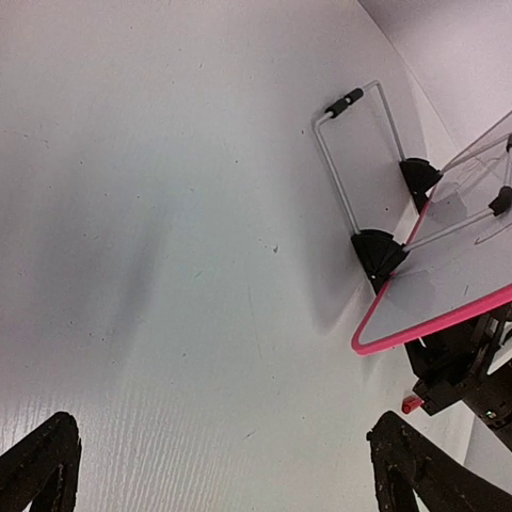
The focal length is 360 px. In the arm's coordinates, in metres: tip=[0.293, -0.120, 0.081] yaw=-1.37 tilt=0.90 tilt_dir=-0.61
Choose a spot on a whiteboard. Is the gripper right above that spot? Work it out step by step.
Whiteboard: at (424, 303)
Spot straight below the gripper: (109, 378)
Offset right in the image ≈ 0.158 m
Offset up in the image ≈ 0.032 m
Image right, in the arm's axes = (cos(yaw), sin(yaw)) = (cos(-1.37), sin(-1.37)) = (0.199, -0.980)
Image up, in the arm's axes = (-sin(yaw), cos(yaw)) = (0.980, 0.199)
Move = offset right × image right + offset up × image up = 0.158 × (0.199, -0.980) + 0.032 × (0.980, 0.199) = (0.063, -0.148) m
New position = tip + move = (0.293, -0.120) + (0.063, -0.148) = (0.356, -0.268) m
Distance to move = √(0.063² + (-0.148)²) = 0.161 m
Lined up (within 0.02 m)? 0.161 ≥ 0.02, so no
